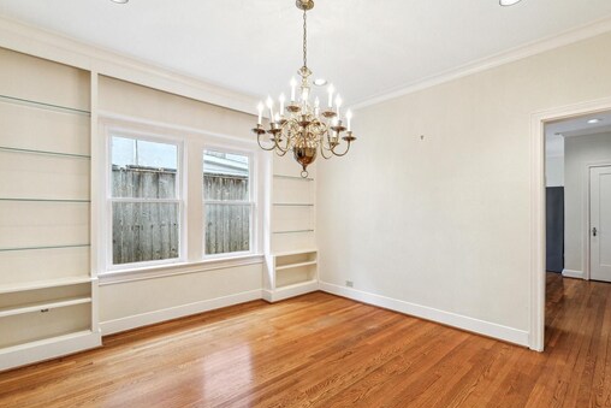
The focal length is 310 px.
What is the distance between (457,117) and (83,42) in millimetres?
3918

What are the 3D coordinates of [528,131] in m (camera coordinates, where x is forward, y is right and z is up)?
(2.97, 2.20, 0.70)

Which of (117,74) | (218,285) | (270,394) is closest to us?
(270,394)

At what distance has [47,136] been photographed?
10.3ft

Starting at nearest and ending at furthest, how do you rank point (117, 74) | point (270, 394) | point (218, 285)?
point (270, 394) < point (117, 74) < point (218, 285)

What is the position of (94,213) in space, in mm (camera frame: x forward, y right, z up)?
(3256, -2081, -107)

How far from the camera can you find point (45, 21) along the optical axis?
291 centimetres

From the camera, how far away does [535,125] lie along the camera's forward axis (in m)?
2.92

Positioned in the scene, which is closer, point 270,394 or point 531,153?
point 270,394

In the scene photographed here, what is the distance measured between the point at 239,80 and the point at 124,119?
1375mm

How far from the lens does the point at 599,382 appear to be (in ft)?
7.39

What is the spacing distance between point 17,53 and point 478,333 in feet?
17.1

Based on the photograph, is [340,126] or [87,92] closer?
[340,126]

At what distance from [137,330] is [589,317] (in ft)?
17.9

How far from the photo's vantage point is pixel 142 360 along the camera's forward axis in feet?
9.39

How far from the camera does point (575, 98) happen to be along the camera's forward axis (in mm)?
2709

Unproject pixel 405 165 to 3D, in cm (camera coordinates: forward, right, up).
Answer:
(402, 132, 49)

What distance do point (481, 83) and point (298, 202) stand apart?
3008mm

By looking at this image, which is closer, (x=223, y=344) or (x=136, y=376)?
(x=136, y=376)

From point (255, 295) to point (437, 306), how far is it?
2.57 m

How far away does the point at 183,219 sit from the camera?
13.4 ft

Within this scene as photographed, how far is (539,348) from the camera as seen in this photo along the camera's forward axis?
2799 millimetres

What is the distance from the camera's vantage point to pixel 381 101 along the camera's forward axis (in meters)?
4.33
